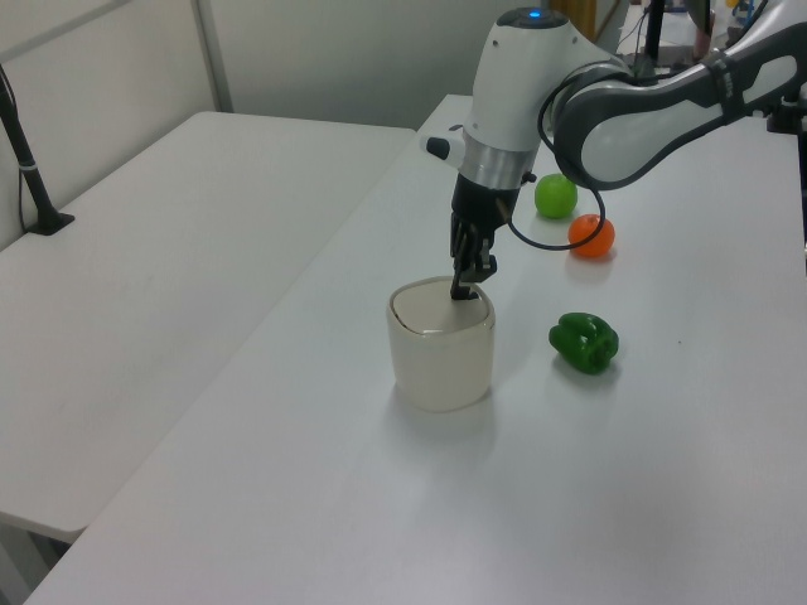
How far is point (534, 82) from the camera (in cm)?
77.5
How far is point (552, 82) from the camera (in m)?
0.787
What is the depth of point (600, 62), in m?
0.789
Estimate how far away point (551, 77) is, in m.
0.782
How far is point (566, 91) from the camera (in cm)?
77.7
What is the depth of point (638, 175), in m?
0.754
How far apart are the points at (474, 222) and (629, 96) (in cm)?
23.6
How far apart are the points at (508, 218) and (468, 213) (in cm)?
4.9
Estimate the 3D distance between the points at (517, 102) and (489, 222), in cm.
14.8
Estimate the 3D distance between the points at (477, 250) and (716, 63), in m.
0.323
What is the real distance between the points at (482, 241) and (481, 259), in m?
0.021
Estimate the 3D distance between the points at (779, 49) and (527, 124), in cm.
24.2
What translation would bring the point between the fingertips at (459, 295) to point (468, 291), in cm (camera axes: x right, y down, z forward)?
1.0, -0.5, -2.0
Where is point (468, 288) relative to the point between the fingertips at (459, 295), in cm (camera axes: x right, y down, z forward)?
0.9, -0.9, -2.4
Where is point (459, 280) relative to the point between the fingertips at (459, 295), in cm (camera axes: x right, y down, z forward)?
-0.2, -1.9, -2.5
